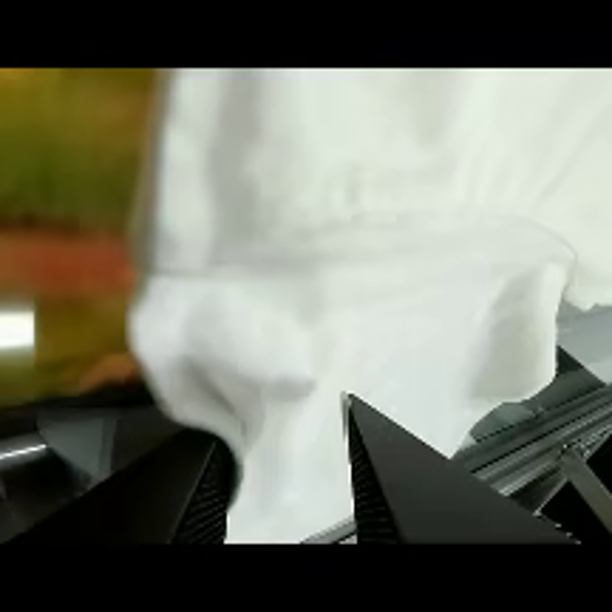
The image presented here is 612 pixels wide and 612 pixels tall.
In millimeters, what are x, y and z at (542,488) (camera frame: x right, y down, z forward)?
(193, 149, 558)

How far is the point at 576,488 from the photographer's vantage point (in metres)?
0.554

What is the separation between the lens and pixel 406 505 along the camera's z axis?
0.125 m

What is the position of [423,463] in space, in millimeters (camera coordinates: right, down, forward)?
(23, 31, 134)

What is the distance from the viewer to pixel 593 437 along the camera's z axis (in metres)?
0.566

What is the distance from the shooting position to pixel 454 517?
4.59 inches

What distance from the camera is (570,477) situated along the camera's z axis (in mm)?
552

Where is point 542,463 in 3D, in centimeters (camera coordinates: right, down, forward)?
(18.0, 12.0, 52.3)

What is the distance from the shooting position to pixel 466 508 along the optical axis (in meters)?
0.119

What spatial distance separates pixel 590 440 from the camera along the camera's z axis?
1.855 ft

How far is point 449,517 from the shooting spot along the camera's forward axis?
0.384ft

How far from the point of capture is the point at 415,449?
14.0 centimetres
